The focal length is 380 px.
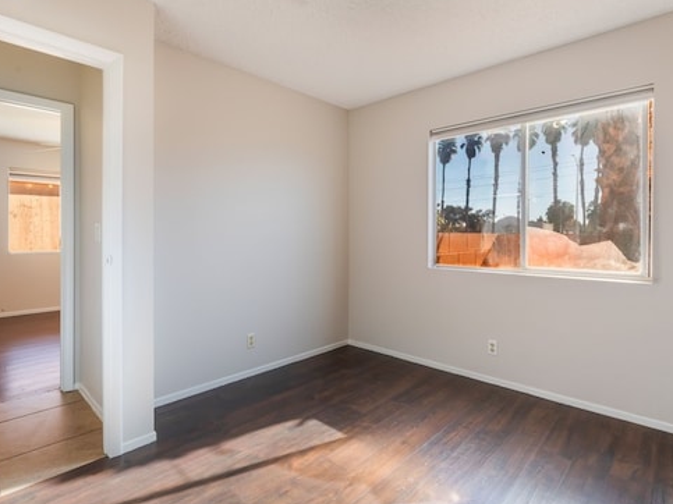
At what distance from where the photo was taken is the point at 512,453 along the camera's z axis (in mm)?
2177

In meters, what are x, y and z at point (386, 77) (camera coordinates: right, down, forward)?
(0.45, -1.55, 3.26)

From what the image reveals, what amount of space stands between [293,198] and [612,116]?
2623mm

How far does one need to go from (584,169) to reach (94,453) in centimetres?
365

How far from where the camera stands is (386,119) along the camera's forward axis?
12.5ft

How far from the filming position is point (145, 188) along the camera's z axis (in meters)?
2.21

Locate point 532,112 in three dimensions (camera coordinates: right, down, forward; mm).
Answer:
(1516, -1082, 2827)

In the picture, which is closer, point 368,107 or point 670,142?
point 670,142

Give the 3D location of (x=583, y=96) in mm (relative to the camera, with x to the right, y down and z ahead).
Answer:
(1740, -1097, 2572)

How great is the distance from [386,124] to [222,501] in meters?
3.36

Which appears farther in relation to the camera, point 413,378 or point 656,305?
point 413,378

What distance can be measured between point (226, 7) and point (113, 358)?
2.16 metres

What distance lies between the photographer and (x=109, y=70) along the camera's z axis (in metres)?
2.11

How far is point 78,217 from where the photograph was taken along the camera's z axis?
298 cm

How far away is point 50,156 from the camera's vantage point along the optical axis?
597 centimetres

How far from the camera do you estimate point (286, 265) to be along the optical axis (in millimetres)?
3653

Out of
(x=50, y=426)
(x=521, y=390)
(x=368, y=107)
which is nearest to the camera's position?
(x=50, y=426)

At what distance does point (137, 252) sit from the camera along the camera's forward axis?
219 cm

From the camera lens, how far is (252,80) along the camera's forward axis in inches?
129

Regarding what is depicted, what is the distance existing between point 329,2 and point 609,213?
2.33 metres

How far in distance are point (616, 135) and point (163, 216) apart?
3247 millimetres

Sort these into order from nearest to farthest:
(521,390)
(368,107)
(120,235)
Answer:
(120,235) < (521,390) < (368,107)

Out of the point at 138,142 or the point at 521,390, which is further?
the point at 521,390
